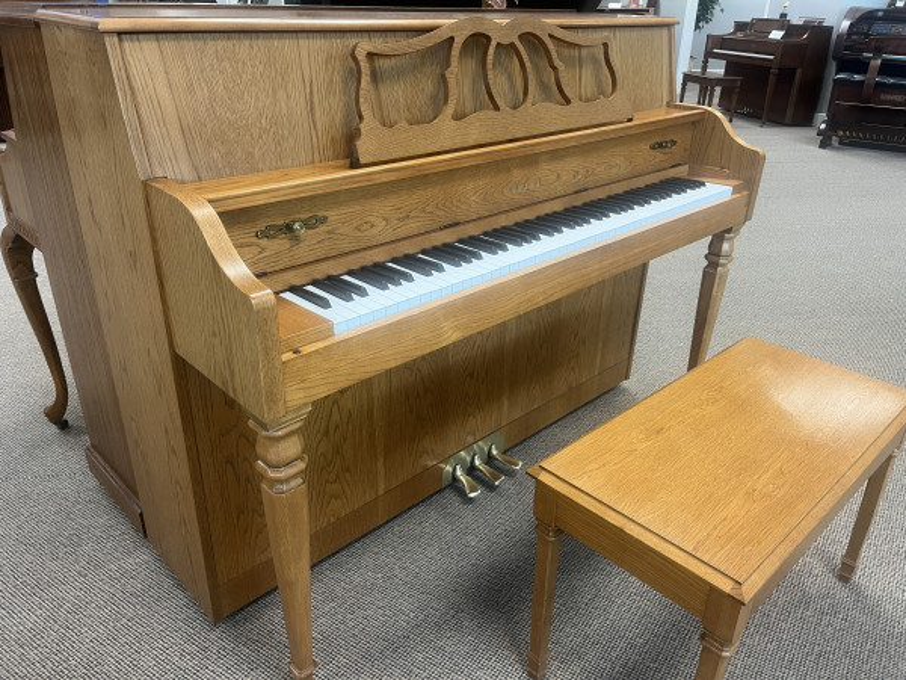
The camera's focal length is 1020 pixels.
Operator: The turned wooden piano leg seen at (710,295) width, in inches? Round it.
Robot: 3 in
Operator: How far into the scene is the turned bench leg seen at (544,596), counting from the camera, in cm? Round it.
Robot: 221 cm
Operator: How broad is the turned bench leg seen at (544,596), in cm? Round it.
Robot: 5 cm
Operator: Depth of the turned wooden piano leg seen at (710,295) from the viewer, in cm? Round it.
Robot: 313 cm
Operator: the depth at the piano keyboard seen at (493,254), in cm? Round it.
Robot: 238 cm
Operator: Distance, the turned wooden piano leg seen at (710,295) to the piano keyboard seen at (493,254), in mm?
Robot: 1028 mm
